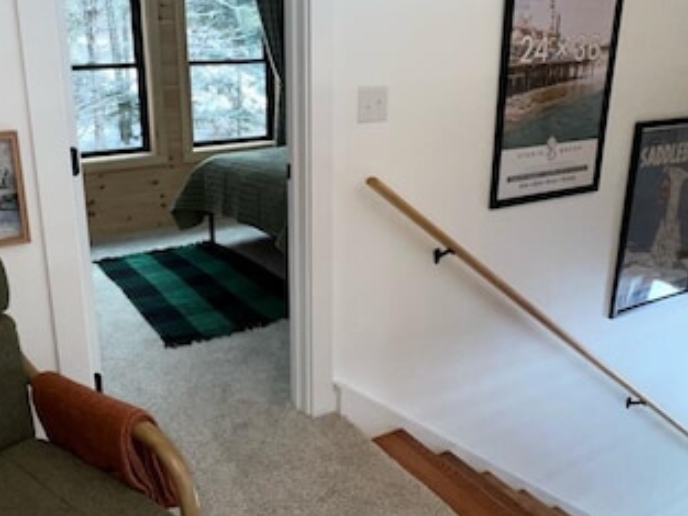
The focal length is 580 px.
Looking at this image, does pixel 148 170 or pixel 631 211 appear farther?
pixel 148 170

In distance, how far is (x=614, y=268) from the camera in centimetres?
297

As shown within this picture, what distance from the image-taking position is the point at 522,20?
218 centimetres

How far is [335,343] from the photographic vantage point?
84.5 inches

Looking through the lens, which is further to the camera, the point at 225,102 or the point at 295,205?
the point at 225,102

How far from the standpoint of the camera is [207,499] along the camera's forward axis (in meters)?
1.77

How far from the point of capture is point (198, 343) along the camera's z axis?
2750 mm

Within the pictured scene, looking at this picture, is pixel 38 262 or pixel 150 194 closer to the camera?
pixel 38 262

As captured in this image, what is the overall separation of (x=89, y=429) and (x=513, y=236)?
185 centimetres

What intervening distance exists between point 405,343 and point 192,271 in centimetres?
182

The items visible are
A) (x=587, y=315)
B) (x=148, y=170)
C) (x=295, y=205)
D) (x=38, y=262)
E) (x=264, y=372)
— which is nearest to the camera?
(x=38, y=262)

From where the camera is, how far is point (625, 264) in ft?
9.79

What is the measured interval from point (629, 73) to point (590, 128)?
0.94 feet

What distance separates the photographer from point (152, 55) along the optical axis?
421 centimetres

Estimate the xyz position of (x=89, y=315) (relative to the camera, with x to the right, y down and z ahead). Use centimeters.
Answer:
(-76, 17, 161)

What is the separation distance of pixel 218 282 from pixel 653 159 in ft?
7.43

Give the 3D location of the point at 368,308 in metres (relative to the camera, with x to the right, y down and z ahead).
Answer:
(0.06, 0.17, 2.19)

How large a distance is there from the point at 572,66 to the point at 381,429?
155 centimetres

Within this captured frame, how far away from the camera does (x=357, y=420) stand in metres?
2.25

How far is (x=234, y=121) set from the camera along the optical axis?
16.3 ft

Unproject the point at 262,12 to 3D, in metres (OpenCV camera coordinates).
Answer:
(-0.69, -2.03, 4.56)

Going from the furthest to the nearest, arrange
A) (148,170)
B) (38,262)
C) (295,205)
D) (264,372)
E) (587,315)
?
(148,170)
(587,315)
(264,372)
(295,205)
(38,262)

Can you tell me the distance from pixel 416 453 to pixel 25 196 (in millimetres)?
1553
